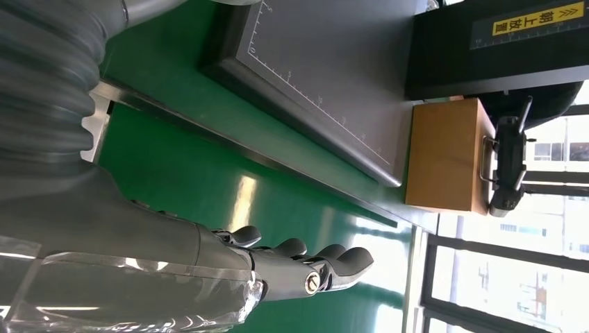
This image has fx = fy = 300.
[request] which is nearer, the point at column 493, row 269 or the point at column 126, row 54
[reply] The point at column 126, row 54
[request] Does the point at column 401, row 214 or the point at column 117, row 144 sit farther from the camera?
[reply] The point at column 401, row 214
[request] Depth estimate for the point at column 568, row 285, please. In cm, please.
[reply] Roughly 230.6 cm
[request] camera to the point at column 537, row 274 distance pls
In cm, please.
[reply] Roughly 242.4 cm
[request] Estimate the camera's range to the point at column 210, row 20. In cm, please.
[reply] Roughly 24.6 cm
[request] From the point at column 493, row 269, how far is the point at column 117, row 144? In cm, please.
[reply] Roughly 317.3 cm
[request] The point at column 126, row 54 to the point at column 568, row 285, how far? In cm, please.
[reply] Roughly 323.2 cm
[request] Report the point-to-point distance between the point at column 537, row 274 and the point at column 210, row 20. In cm, please.
[reply] Roughly 316.1 cm
